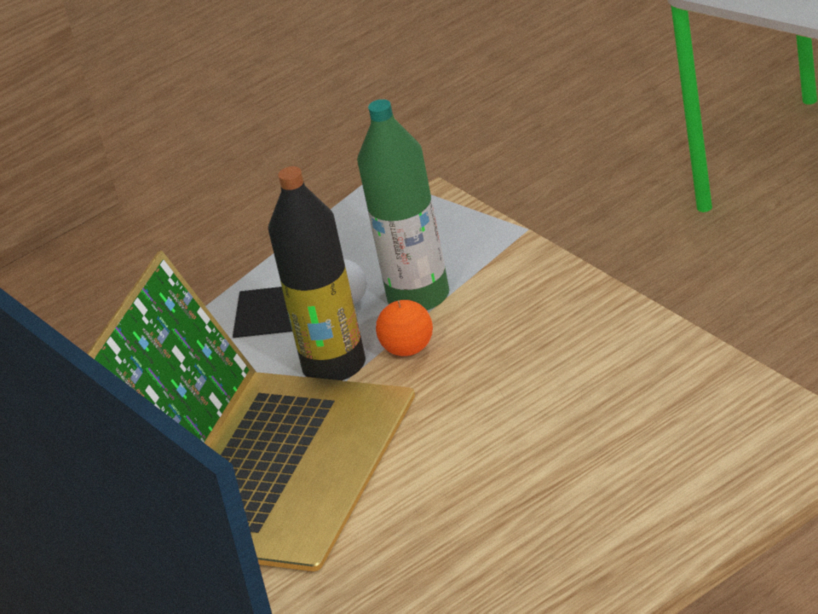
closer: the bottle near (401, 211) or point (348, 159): The bottle near (401, 211).
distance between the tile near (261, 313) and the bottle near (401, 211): 0.28 meters.
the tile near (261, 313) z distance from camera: 3.83 meters.
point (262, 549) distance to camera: 3.42 meters.
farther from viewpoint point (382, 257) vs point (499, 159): Point (499, 159).
